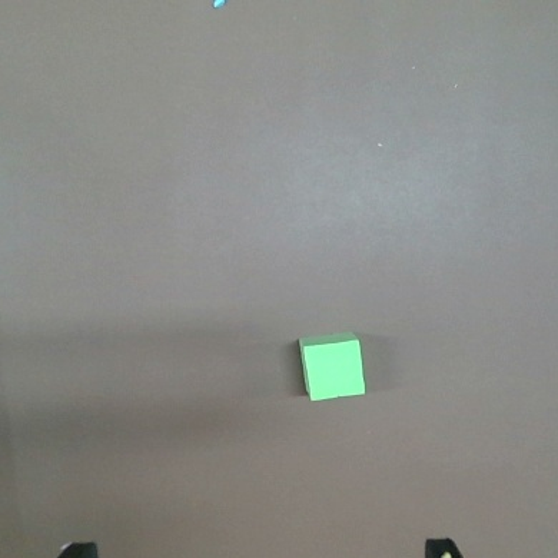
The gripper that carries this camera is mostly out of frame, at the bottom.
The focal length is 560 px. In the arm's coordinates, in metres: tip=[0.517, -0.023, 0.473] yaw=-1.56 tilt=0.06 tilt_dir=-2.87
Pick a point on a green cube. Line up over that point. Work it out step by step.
Green cube: pixel (334, 371)
Where the gripper would land: (281, 326)
Offset right in the image ≈ 0.056 m
Offset up in the image ≈ -0.040 m
Image right, in the arm's axes = (cos(yaw), sin(yaw)) = (cos(-1.56), sin(-1.56)) = (0.011, -1.000)
Image up, in the arm's axes = (-sin(yaw), cos(yaw)) = (1.000, 0.011)
Move = offset right · image right + offset up · image up = 0.056 · (0.011, -1.000) + (-0.040) · (1.000, 0.011) = (-0.039, -0.056) m
Target = tip + move = (0.517, -0.023) + (-0.039, -0.056) = (0.478, -0.079) m
Distance to move = √((-0.039)² + (-0.056)²) = 0.068 m
Lined up already (within 0.02 m)? 0.068 ≥ 0.02, so no
